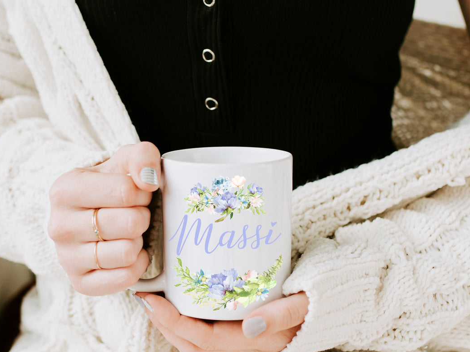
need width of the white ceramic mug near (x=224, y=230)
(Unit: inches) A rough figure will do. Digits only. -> 3
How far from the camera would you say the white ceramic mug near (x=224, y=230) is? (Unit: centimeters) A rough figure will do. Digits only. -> 36
